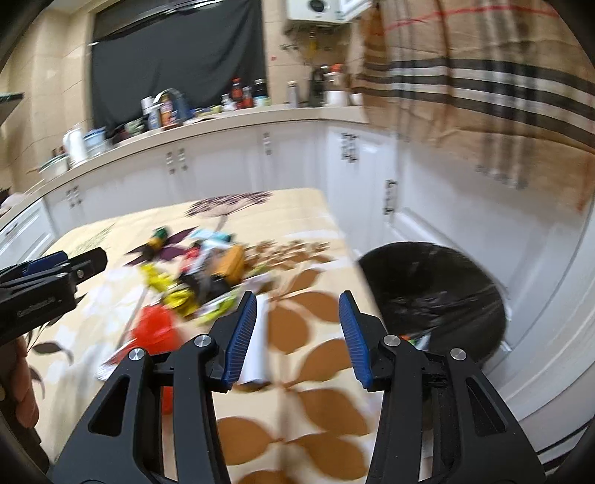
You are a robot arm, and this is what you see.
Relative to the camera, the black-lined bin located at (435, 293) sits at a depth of 389mm.
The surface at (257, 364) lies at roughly 144mm from the camera.
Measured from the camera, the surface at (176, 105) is 1256mm away.
